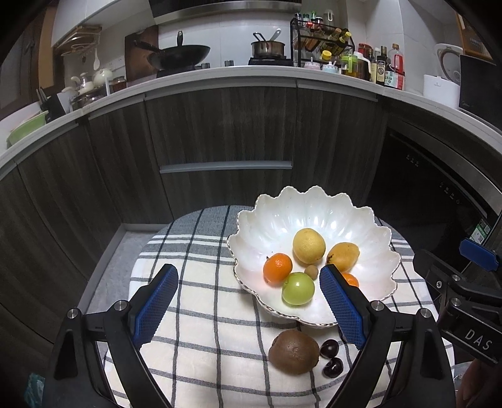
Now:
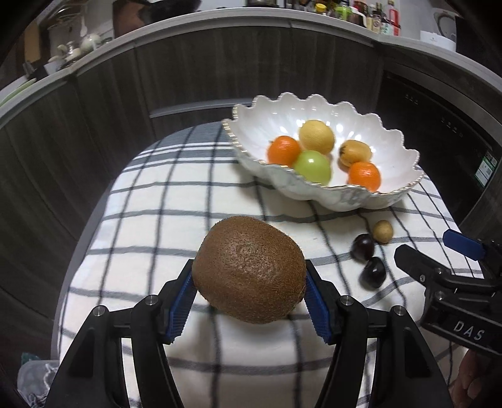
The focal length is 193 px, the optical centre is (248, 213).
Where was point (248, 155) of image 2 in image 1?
[247, 288]
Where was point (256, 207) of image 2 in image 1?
[252, 313]
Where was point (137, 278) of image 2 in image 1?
[164, 362]
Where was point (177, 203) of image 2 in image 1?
[190, 304]
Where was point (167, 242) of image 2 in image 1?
[185, 337]
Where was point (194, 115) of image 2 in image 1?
[201, 174]
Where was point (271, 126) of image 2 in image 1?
[271, 226]
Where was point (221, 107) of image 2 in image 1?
[227, 169]
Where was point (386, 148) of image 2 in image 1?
[372, 247]
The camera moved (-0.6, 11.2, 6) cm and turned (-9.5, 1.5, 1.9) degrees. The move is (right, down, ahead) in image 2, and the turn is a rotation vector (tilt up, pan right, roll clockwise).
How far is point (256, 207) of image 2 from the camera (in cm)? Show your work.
Match in image 1: (252, 313)
Lens distortion: too large to triangulate
Depth: about 22.1 cm
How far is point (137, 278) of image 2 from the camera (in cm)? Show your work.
Match in image 1: (164, 362)
Lens distortion: too large to triangulate
Depth: about 16.0 cm
